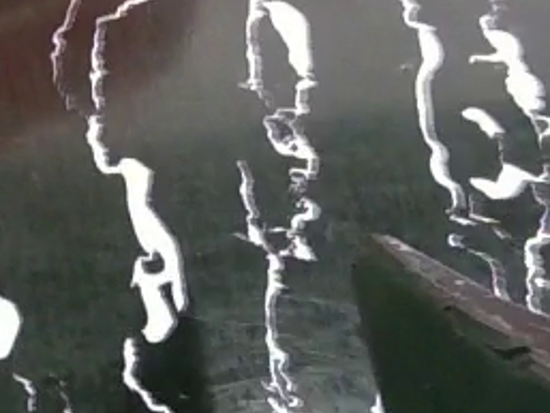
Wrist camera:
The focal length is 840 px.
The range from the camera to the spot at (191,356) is 8.8 in.
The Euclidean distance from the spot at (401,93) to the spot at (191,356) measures 4.1 in.
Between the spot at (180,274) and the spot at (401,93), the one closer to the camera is the spot at (180,274).
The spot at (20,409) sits 8.2 in from the camera.
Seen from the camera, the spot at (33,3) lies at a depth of 9.7 in.
